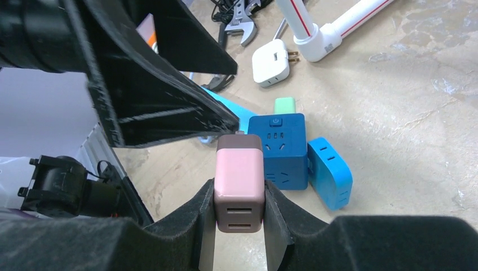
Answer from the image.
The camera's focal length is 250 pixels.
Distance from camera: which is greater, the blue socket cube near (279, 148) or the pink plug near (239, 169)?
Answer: the blue socket cube
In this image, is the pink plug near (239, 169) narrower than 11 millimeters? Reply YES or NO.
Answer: NO
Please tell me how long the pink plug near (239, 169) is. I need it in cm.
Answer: 5.5 centimeters
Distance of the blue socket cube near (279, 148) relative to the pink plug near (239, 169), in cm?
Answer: 11.6 centimeters
